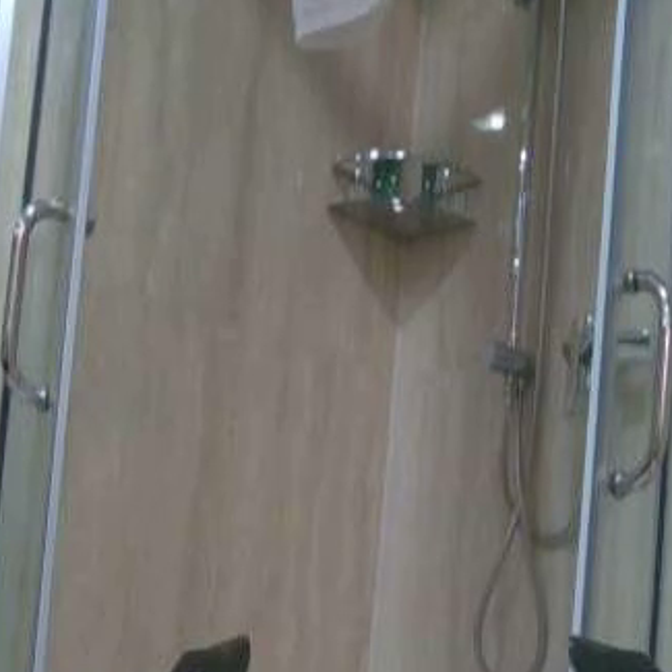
The shower hose from the corner shelf, distance?

0.57 metres

what depth is the shower hose at

1.22 metres

Please tell me how long the corner shelf is.

0.27 metres

Let me know the depth of the corner shelf.

1.40 metres

